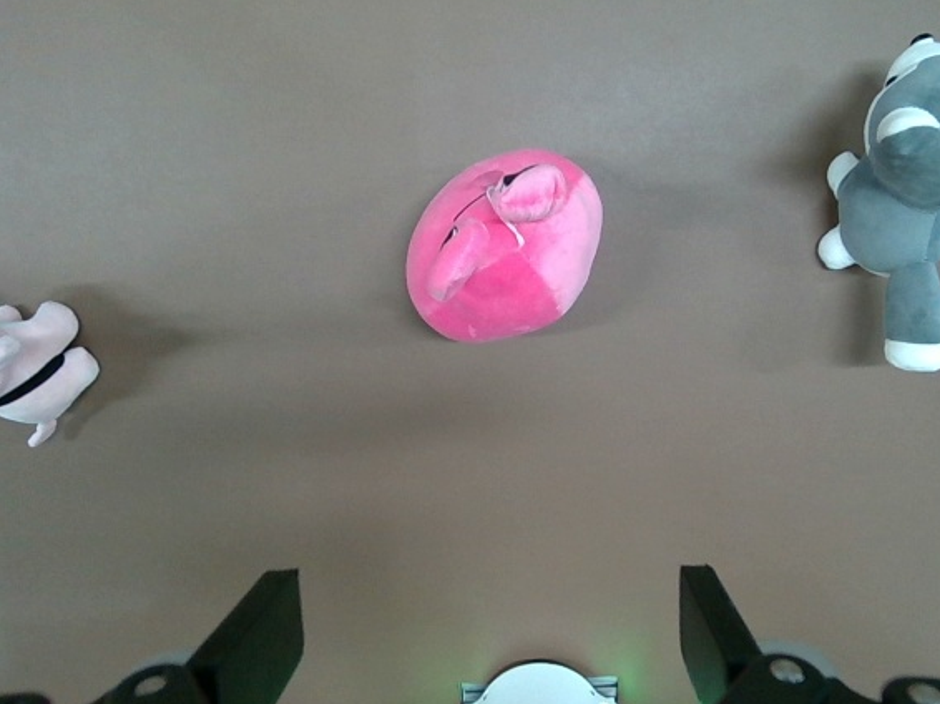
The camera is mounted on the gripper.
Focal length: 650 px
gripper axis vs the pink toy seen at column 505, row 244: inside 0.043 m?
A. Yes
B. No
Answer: B.
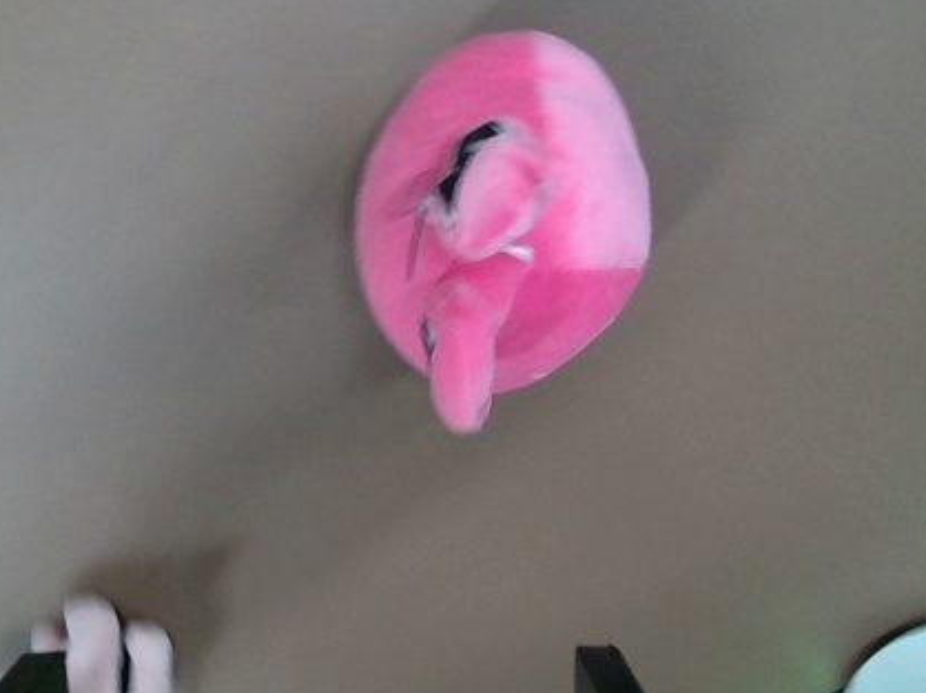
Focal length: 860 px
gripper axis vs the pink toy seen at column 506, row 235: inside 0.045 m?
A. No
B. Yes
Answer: A.
